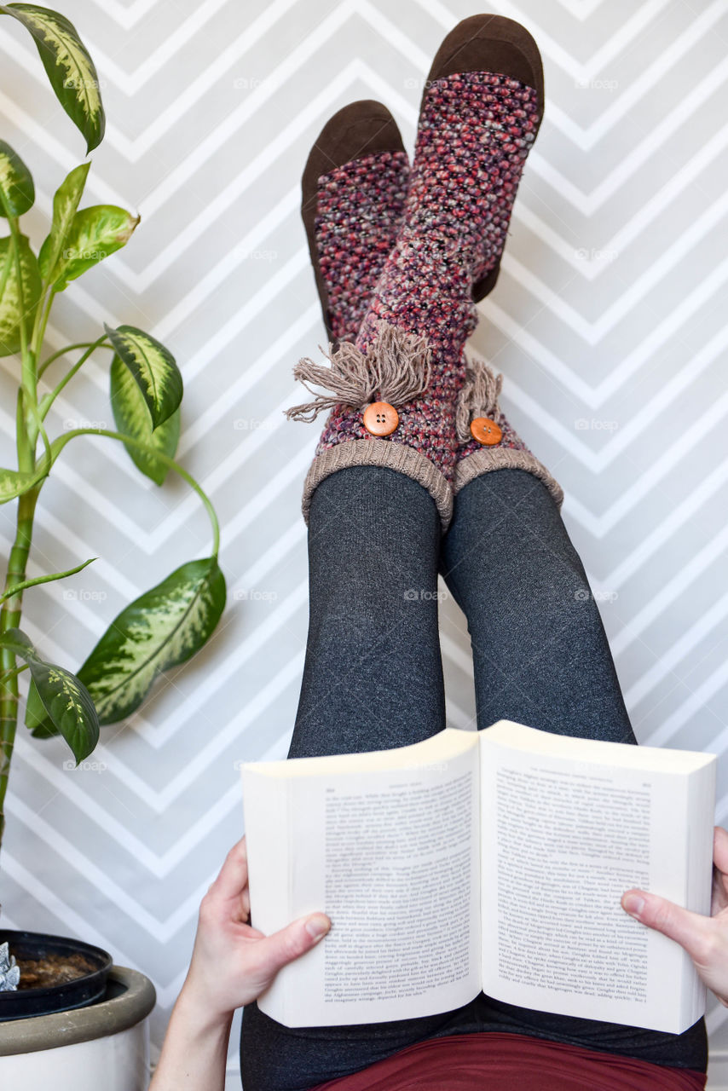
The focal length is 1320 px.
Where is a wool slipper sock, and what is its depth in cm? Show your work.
Location: (432, 274)
Opposite edges: (306, 514), (506, 20)
Size in pixels = √((506 − 306)² + (514 − 20)²) = 533 px
Real size ≈ 42.5 cm
Depth = focal length × real size ÷ size in pixels = 1320 × 42.5 ÷ 533 = 105.3 cm
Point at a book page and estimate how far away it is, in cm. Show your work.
Location: (586, 880)
Opposite edges: (571, 740), (606, 1019)
Size in pixels = √((606 − 571)² + (1019 − 740)²) = 281 px
Real size ≈ 15.4 cm
Depth = focal length × real size ÷ size in pixels = 1320 × 15.4 ÷ 281 = 72.3 cm
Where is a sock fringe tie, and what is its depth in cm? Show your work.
Location: (366, 373)
Opposite edges: (285, 410), (429, 354)
Size in pixels = √((429 − 285)² + (410 − 354)²) = 155 px
Real size ≈ 11.5 cm
Depth = focal length × real size ÷ size in pixels = 1320 × 11.5 ÷ 155 = 97.9 cm
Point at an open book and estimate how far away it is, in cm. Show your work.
Location: (482, 877)
Opposite edges: (249, 877), (711, 874)
Size in pixels = √((711 − 249)² + (877 − 874)²) = 462 px
Real size ≈ 25.1 cm
Depth = focal length × real size ÷ size in pixels = 1320 × 25.1 ÷ 462 = 71.7 cm
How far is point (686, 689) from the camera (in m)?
1.245
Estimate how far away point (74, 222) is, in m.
1.023
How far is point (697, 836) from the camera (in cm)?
70.3
